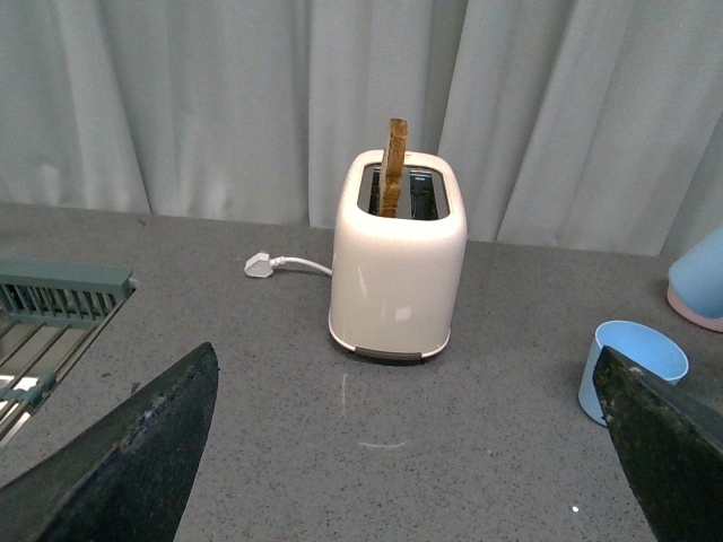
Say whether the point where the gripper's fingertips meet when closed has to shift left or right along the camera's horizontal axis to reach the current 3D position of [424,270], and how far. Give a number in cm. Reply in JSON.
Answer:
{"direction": "right", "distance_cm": 4.9}

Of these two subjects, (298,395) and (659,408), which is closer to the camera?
(659,408)

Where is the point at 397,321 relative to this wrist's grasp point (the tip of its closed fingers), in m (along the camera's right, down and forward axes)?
(0.026, 0.025, 0.351)

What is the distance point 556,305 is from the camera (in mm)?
601

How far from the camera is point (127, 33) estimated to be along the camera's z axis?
24.07 inches

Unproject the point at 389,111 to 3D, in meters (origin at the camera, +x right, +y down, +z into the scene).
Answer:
(0.039, -0.232, 0.629)

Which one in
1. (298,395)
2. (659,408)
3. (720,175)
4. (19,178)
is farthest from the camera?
(19,178)

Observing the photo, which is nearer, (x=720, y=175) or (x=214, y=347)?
(x=214, y=347)

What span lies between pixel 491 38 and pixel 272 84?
0.297 m

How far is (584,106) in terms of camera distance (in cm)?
58.8

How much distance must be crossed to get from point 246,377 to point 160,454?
1.331 ft

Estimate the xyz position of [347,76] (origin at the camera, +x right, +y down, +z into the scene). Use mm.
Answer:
(-18, -274, 612)

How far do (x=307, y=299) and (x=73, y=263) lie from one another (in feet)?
1.078

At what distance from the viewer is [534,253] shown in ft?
2.353

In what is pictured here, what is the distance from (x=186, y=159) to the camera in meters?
0.708

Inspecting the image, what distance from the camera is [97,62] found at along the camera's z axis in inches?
24.42

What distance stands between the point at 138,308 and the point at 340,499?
0.352 meters

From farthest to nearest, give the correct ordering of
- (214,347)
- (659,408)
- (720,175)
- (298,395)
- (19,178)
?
(19,178) > (720,175) > (214,347) > (298,395) > (659,408)

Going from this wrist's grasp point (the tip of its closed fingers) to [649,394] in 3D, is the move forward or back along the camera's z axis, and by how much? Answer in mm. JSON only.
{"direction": "back", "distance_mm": 20}

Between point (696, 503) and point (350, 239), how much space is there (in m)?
0.359

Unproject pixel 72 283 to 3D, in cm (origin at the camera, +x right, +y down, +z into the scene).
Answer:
(-37.8, 0.8, 58.6)

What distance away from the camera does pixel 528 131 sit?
24.78 inches

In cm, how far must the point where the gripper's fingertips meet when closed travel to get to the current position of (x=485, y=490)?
32.9

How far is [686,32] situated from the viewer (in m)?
0.548

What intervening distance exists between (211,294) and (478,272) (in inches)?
14.73

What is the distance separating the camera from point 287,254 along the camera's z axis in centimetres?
67.2

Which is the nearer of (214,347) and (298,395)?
(298,395)
